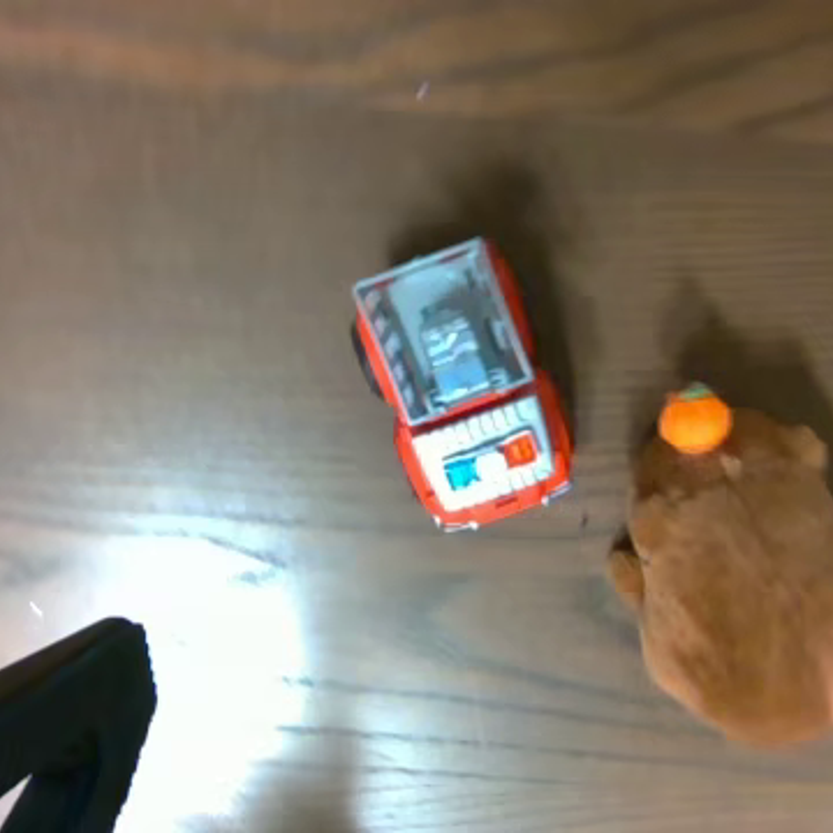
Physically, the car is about 8.4 cm in length.
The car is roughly 4.3 cm across.
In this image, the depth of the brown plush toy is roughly 23.5 cm.
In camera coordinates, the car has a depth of 21.7 cm.
